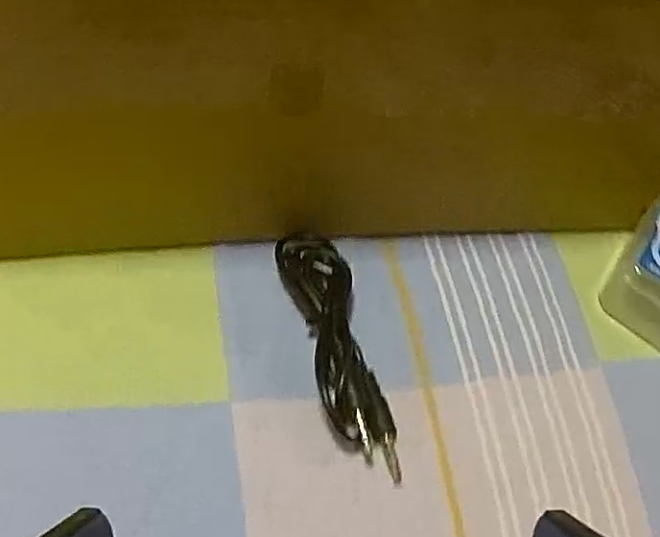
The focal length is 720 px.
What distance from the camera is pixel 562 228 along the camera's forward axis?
28.6 cm

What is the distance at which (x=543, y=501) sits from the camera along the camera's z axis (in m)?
0.222

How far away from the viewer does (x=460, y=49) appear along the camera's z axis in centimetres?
19.8

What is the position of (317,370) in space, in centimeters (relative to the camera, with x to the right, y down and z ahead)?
(-0.4, 3.3, 23.2)

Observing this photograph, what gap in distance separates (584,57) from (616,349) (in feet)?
0.382

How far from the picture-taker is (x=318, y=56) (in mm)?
193

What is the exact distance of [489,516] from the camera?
0.216m

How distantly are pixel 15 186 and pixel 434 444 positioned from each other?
0.158 metres

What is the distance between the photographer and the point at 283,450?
218 mm

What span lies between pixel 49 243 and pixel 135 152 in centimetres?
5.4

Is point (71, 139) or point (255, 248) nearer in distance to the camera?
point (71, 139)

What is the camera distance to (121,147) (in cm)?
20.8

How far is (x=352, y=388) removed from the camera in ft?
0.746

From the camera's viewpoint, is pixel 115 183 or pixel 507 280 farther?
pixel 507 280

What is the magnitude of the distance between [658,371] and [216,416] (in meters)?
0.171

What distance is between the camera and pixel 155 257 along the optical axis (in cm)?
25.1

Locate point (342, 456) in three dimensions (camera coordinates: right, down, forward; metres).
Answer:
(0.004, 0.059, 0.220)

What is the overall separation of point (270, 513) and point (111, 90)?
0.429ft

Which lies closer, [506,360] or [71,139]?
[71,139]

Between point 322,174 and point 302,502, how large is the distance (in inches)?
4.14

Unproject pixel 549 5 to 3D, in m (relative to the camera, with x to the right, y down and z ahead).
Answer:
(0.061, -0.076, 0.187)
